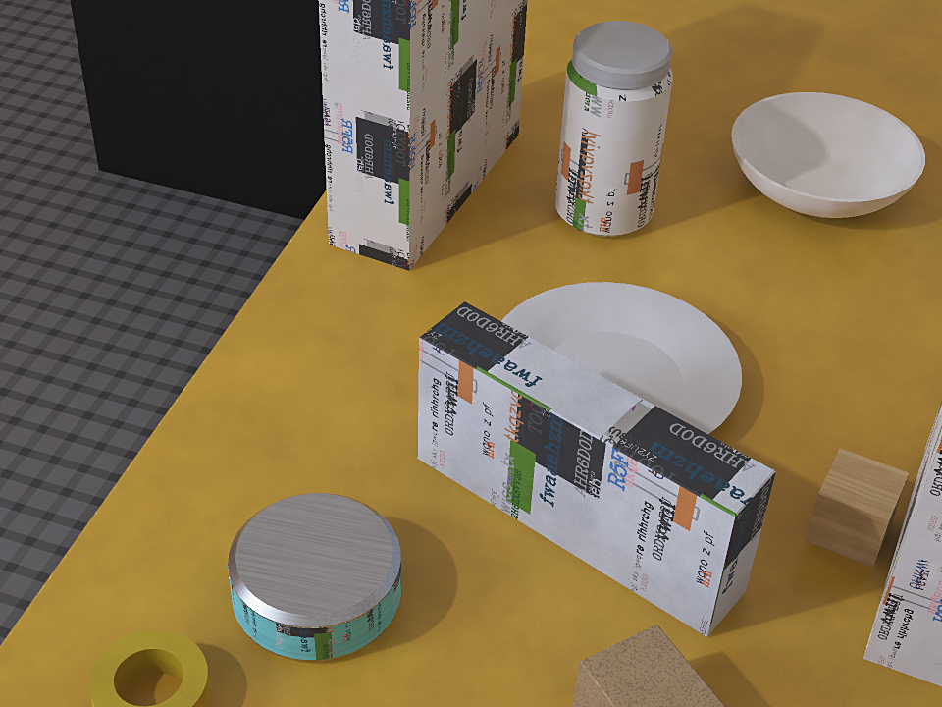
For this image, determine the depth of the cube at 856,507. Give it in inches. Reply in plain English. -> 29.6 in or so.
How far into the scene is the spot at 675,88, counting from the camera, in inches? Reply in plain English. -> Roughly 43.6 in.
Distance of the spot at 675,88 relative to the can at 315,576, in inches? Reply in plain English. -> It's about 21.8 in.
distance from the cube at 856,507 to the bowl at 826,153, in inches? Reply in plain English. -> That's roughly 14.6 in.
Depth order question: does the spot at 120,88 come after the bowl at 826,153 going away from the camera? True or false? -> true
Find the depth of the box at 591,465. Give it in inches. Reply in plain English. -> Looks like 28.3 in.
